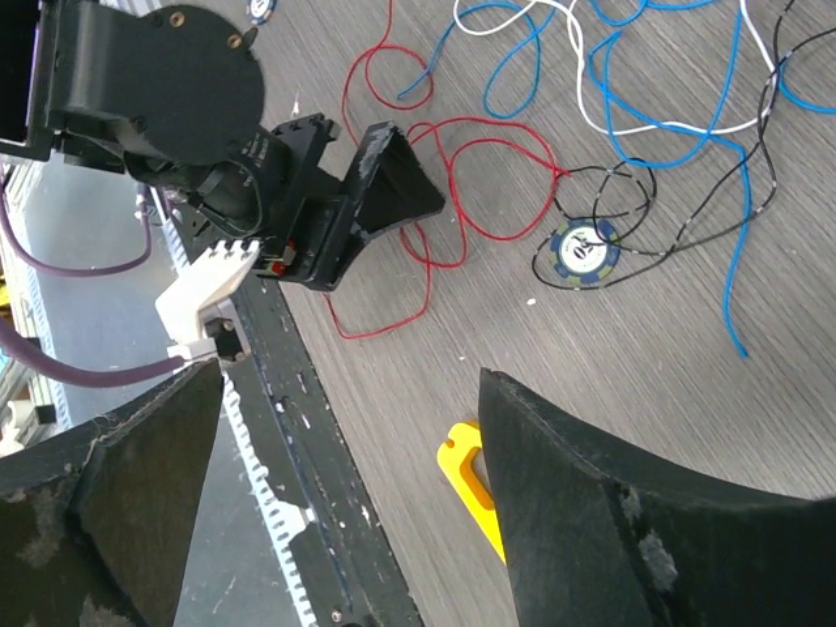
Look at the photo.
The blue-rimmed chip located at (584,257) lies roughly 230 mm from the fingertips.
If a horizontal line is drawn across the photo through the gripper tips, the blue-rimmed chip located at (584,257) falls above it.
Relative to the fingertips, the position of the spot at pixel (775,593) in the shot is lower.
